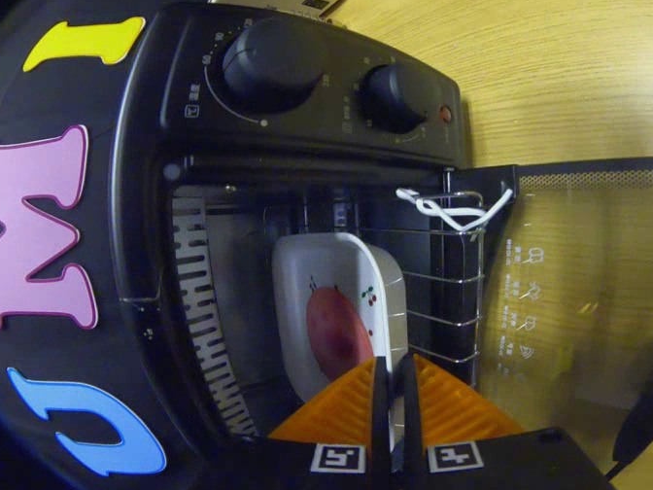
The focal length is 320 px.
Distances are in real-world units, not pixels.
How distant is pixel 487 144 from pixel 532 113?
3.9 cm

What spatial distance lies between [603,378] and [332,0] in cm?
49.4

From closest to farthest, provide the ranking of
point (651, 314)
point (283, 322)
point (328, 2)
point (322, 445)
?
point (322, 445)
point (651, 314)
point (283, 322)
point (328, 2)

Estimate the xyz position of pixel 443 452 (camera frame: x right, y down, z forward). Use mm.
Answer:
(26, 63, 62)

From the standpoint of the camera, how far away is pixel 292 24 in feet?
0.290

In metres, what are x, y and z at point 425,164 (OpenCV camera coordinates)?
(0.048, -0.047, 0.150)

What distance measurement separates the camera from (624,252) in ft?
0.361

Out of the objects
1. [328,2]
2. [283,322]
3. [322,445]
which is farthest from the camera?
[328,2]

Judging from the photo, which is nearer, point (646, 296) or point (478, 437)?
point (478, 437)

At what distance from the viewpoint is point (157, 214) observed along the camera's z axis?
9.2 cm

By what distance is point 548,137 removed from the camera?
0.138 meters

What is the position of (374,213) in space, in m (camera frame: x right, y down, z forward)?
(0.032, -0.024, 0.212)

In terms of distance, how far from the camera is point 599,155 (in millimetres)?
115

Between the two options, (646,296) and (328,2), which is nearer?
(646,296)

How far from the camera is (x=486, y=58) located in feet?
0.523

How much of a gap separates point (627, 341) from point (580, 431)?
87 millimetres

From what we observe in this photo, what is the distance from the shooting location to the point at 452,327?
0.539 feet

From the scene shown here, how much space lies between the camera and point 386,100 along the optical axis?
120 mm

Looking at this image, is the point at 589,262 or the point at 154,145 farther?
the point at 589,262

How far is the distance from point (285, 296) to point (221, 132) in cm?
16.2

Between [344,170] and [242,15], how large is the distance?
0.088m

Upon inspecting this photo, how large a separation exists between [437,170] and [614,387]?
0.616ft

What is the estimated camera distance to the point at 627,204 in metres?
0.106
